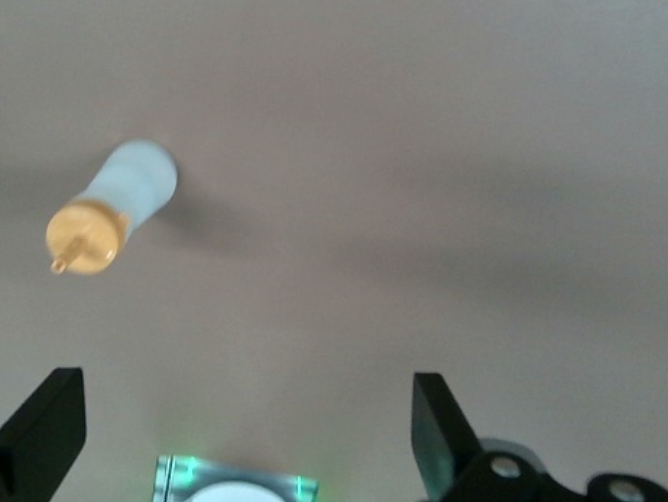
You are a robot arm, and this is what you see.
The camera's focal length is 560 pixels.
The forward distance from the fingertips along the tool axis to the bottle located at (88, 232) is 23.8cm.
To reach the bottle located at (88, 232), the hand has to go left.
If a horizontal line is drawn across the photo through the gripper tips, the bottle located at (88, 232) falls above it.
